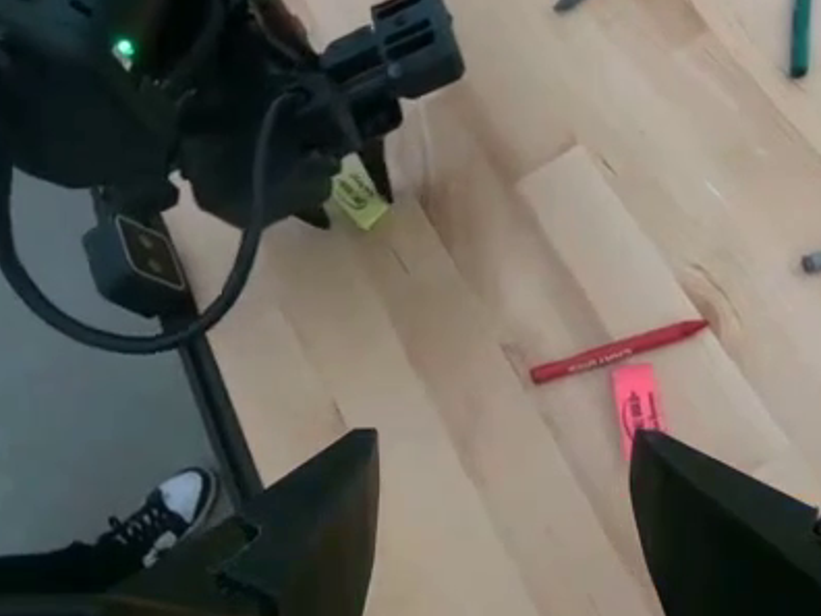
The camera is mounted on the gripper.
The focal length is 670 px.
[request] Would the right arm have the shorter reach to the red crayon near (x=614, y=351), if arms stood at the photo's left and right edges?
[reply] Yes.
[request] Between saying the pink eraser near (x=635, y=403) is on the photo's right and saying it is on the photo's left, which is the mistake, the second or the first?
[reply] The second.
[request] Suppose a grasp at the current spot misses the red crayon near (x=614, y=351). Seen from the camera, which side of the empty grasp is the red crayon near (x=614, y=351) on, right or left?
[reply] Right.
